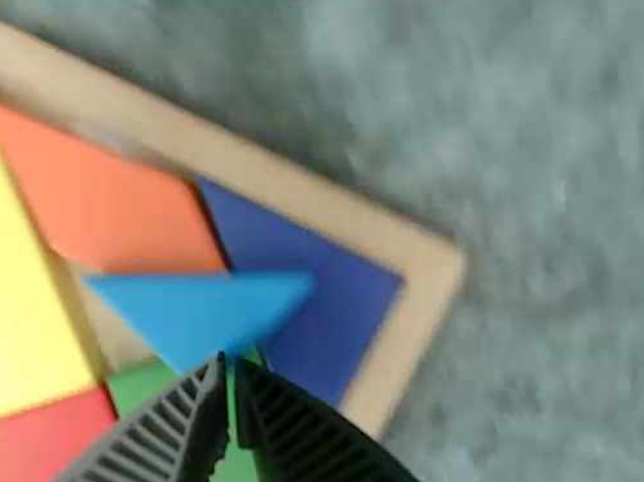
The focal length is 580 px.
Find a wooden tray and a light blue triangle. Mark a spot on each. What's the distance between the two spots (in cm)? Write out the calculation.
Wooden tray: pixel (426, 262), depth ~ 12.2 cm
Light blue triangle: pixel (202, 312), depth ~ 12.5 cm
Difference across the image ~ 4.8 cm
Depth difference = 12.5 - 12.2 = 0.3 cm
Total distance = sqrt(difference across the image**2 + depth difference**2) = sqrt(4.8**2 + 0.3**2) = 4.8 cm
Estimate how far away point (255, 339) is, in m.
0.126
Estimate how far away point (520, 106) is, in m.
0.123
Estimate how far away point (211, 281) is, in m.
0.124
